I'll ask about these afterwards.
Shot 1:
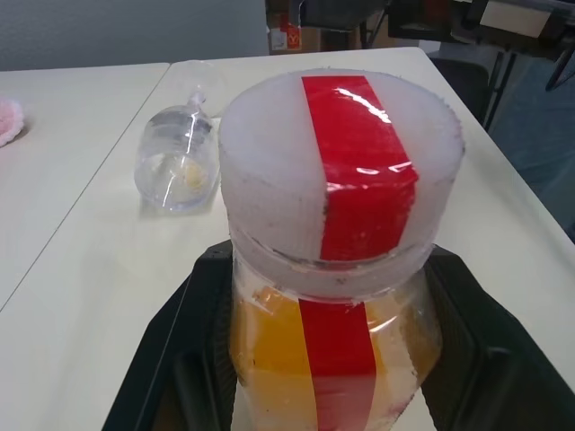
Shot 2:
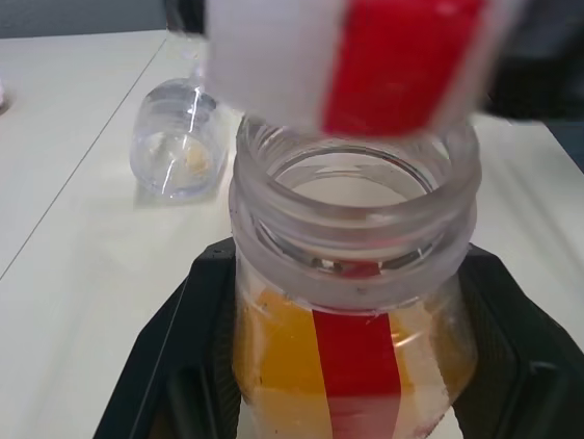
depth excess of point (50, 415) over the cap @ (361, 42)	13.9 centimetres
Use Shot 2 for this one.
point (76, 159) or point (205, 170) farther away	Point (76, 159)
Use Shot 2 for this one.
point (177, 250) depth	26.7 centimetres
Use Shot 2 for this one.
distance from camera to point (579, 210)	27.5 centimetres
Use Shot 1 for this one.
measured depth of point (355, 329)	6.2 centimetres
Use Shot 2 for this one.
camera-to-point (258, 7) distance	6.0 centimetres
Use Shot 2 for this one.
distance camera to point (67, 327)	23.1 centimetres
